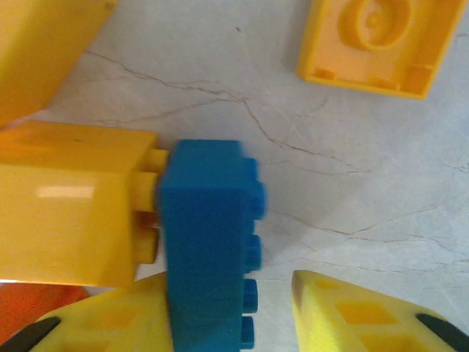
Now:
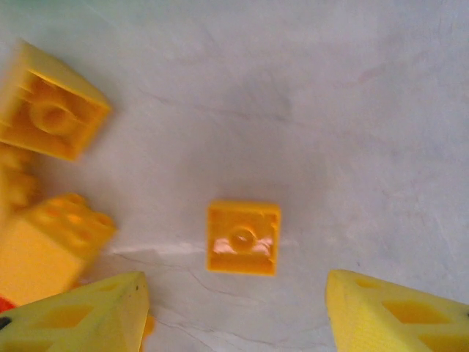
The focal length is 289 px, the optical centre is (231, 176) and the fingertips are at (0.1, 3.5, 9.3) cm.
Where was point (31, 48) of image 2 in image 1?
out of view
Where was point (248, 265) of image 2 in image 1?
[383, 72]
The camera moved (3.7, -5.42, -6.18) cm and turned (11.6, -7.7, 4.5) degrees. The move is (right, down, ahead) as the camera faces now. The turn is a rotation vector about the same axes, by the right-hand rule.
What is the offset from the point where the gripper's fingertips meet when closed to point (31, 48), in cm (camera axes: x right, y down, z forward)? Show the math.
Same point in image 1: out of view, so can't triangulate
Depth ≈ 11.4 cm
Right of the camera = (x − centre x) × depth ÷ focal length = (31 − 231) × 11.4 ÷ 289 = -7.9 cm
Down from the camera = (y − centre y) × depth ÷ focal length = (48 − 176) × 11.4 ÷ 289 = -5.0 cm
From the fingertips = (right, down, depth) − fingertips = (-7.9, -5.0, 11.4) − (0.1, 3.5, 9.3) = (-8.0, -8.5, 2.1) cm
Between the fingers? no
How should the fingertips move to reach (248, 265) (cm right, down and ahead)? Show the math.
Same point in image 1: (383, 72)
Lens distortion: small
Without the rotation = (383, 72) rotated by (-11.6, 7.7, -4.5) degrees = (419, 116)
Parallax in x = 419 − 248 = 171 px
Pixels from centre = 419 − 231 = 188 px
Depth = (focal length × move right − pixels from centre × move ahead) ÷ parallax = (289 × 3.7 − 188 × (-6.18)) ÷ 171 = (1069.3 − (-1161.84)) ÷ 171 = 2231.14 ÷ 171 = 13.0 cm
Right of the camera = (x − centre x) × depth ÷ focal length = (248 − 231) × 13.0 ÷ 289 = 0.8 cm
Down from the camera = (y − centre y) × depth ÷ focal length = (265 − 176) × 13.0 ÷ 289 = 4.0 cm
From the fingertips = (right, down, depth) − fingertips = (0.8, 4.0, 13.0) − (0.1, 3.5, 9.3) = (0.7, 0.5, 3.7) cm
Between the fingers? no
